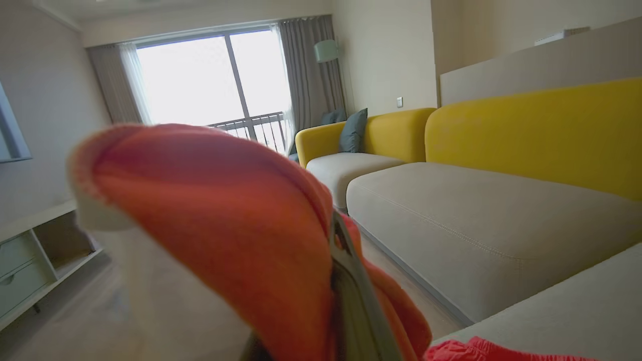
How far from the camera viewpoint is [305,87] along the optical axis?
3388 mm

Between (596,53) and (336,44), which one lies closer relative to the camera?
(596,53)

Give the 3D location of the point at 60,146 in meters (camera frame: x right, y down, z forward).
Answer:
(-2.219, -0.288, 2.035)

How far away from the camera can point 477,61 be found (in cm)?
182.8

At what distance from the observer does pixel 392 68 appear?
7.493 ft

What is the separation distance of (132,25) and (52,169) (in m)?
1.859

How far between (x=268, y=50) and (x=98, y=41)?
6.332ft

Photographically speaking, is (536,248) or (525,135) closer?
(536,248)

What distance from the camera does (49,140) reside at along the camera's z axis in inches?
76.33

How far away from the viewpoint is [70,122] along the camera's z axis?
2210 millimetres

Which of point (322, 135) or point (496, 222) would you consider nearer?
point (496, 222)

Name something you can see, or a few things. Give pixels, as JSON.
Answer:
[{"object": "red garment", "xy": [226, 210]}]

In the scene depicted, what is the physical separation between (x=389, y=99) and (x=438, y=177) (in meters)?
1.552

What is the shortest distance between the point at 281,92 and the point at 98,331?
3.148m

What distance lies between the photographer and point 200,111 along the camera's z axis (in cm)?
328.6

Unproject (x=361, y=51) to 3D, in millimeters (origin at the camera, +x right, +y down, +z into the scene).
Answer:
(461, -1432, 2756)

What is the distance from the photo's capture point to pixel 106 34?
2.667 metres

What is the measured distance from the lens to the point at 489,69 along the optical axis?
143.5 centimetres
